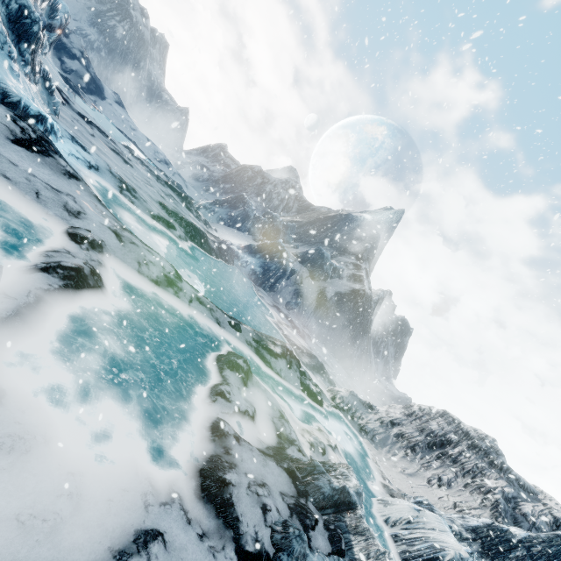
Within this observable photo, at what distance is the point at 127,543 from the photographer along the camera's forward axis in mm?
2889

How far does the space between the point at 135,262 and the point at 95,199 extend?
3009 millimetres

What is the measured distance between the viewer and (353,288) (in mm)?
44156

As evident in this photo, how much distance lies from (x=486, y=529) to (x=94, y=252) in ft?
53.9

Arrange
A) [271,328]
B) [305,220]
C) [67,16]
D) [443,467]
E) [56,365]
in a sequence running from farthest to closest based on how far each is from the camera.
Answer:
[305,220] > [67,16] > [271,328] > [443,467] > [56,365]

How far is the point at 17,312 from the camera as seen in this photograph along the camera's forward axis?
4027 mm

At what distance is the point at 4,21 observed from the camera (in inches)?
449

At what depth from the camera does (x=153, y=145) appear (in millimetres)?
57781

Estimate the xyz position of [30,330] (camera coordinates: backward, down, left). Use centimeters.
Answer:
(-409, 72, 365)

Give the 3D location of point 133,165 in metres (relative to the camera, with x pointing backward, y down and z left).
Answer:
(-24.22, -9.95, 12.68)

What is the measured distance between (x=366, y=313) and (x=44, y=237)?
40.7 m

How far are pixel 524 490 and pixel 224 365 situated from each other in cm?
1757

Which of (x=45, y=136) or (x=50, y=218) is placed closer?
(x=50, y=218)

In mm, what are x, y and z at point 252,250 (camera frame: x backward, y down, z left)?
(-34875, -3760, 3542)

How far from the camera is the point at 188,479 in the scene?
166 inches

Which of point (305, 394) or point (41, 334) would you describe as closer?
point (41, 334)

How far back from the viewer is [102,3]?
79.9m

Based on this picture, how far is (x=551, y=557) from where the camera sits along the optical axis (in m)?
9.97

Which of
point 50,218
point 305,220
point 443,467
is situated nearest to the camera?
point 50,218

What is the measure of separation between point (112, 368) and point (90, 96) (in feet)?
202

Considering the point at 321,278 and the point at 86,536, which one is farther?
the point at 321,278

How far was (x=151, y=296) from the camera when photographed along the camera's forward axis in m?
8.28

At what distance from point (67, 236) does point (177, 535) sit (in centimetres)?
660
